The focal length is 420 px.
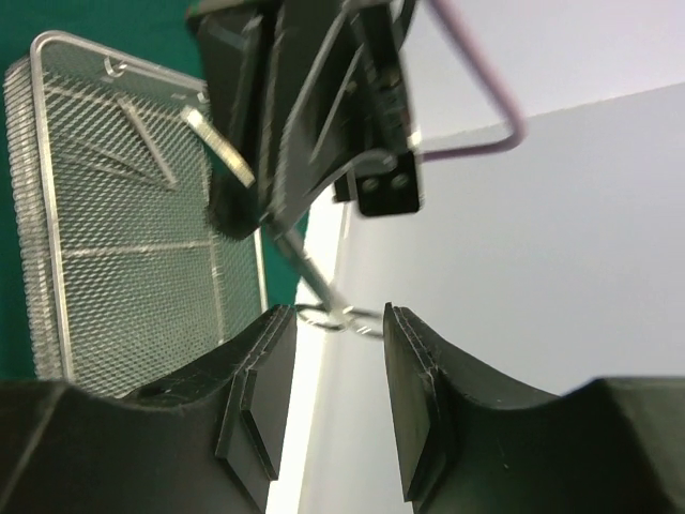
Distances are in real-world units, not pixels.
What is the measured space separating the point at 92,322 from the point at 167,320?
3.47 inches

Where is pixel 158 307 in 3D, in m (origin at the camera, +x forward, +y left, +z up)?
(0.477, 0.206, -0.059)

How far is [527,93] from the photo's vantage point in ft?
2.489

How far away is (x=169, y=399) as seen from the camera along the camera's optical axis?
6.5 cm

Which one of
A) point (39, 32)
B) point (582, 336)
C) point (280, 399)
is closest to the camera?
point (280, 399)

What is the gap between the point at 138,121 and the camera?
0.468 metres

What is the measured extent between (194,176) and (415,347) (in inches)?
19.65

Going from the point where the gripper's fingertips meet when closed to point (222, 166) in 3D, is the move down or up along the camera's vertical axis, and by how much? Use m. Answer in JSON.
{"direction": "up", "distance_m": 0.042}

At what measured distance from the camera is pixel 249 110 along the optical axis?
0.413 feet

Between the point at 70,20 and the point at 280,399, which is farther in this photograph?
the point at 70,20

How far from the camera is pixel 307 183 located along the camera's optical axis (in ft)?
0.438

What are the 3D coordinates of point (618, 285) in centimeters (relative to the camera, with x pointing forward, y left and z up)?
(62.3, -41.5, -4.5)

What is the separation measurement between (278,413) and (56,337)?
0.309 metres

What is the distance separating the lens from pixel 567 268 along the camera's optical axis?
67.0 cm

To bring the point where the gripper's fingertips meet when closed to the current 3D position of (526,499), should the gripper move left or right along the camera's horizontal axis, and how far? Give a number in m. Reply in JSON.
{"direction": "right", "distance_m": 0.023}

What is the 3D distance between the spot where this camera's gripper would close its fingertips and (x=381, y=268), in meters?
0.709

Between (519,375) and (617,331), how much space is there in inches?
5.94

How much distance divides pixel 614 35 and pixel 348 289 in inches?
24.35

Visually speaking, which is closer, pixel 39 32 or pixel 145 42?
pixel 39 32

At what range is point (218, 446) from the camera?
0.066 metres

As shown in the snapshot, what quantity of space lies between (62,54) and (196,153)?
19.4 cm

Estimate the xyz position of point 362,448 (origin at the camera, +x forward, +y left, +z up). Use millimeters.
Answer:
(736, -39, -337)

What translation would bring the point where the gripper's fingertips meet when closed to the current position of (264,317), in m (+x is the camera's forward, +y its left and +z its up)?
(-0.024, 0.019, 0.000)

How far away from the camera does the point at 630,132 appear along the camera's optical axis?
0.698 m

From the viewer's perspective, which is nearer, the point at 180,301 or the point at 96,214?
the point at 96,214

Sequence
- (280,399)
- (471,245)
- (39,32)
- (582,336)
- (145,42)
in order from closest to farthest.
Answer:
(280,399) < (39,32) < (145,42) < (582,336) < (471,245)

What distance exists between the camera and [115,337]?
42.8 cm
